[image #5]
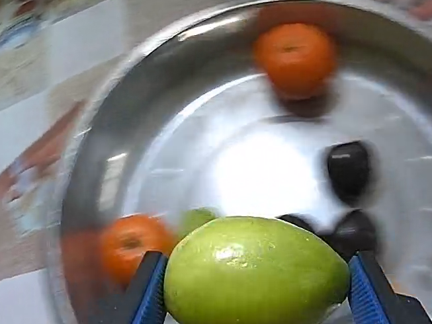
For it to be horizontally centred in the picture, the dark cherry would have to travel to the left.
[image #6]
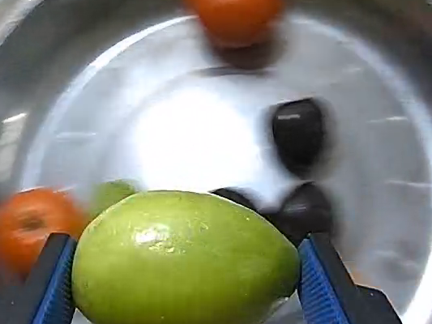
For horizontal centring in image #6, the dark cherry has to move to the left.
